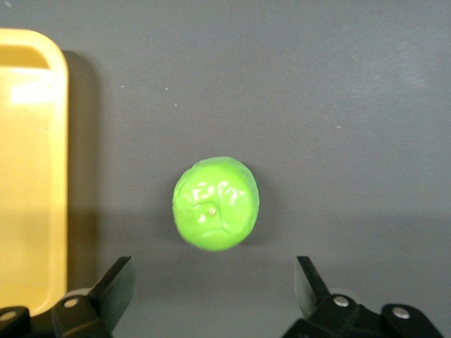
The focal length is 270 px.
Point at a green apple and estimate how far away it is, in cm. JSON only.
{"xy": [215, 198], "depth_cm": 18.9}
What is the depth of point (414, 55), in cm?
24.6
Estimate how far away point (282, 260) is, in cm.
26.2
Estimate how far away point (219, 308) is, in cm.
26.8
